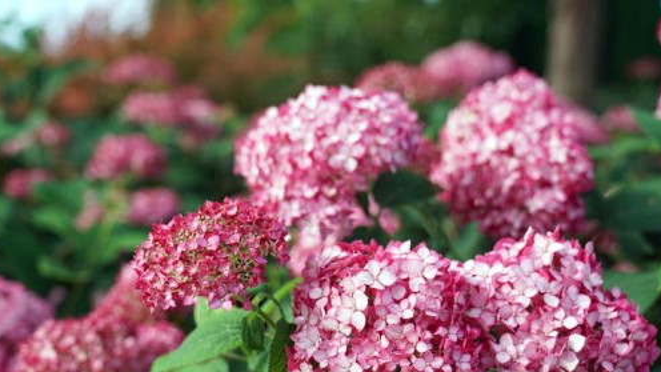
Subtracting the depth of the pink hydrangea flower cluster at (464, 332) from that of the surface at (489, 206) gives 21.9 centimetres.
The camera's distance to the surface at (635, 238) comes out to 104.5 centimetres.
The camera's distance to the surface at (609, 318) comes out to 75.6 centimetres.
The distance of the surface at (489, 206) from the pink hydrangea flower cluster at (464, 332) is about 23.8 centimetres.
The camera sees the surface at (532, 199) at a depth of 93.6 centimetres.
